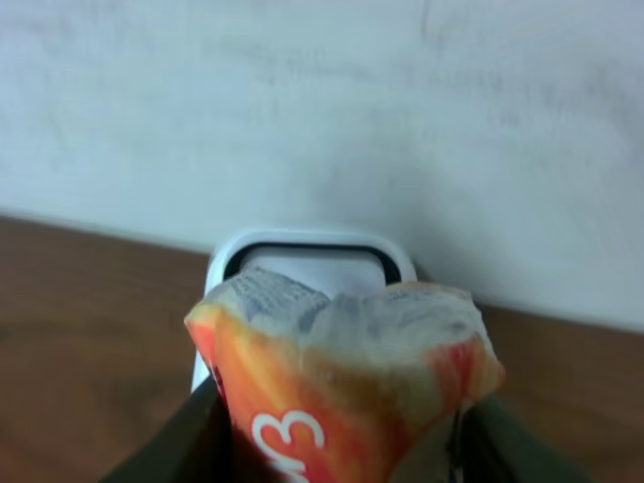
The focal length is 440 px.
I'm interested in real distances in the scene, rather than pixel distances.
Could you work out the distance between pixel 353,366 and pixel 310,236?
The distance is about 13.9 centimeters.
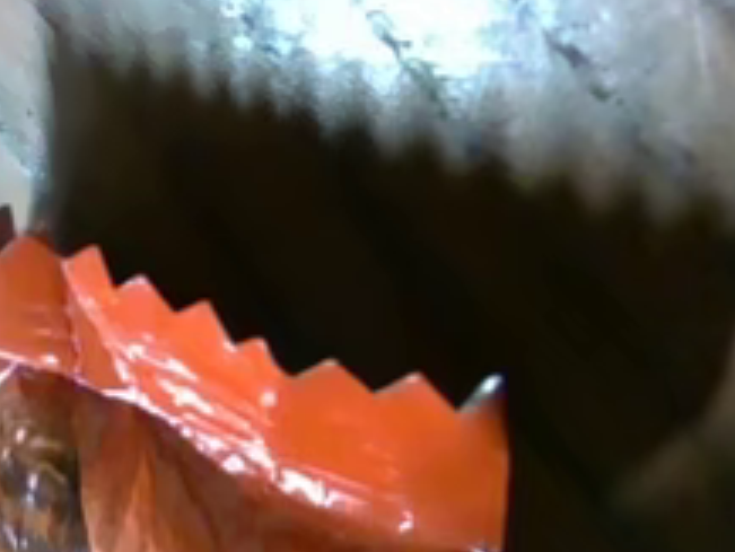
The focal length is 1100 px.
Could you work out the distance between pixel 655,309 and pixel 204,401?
The distance is about 2.7 centimeters.
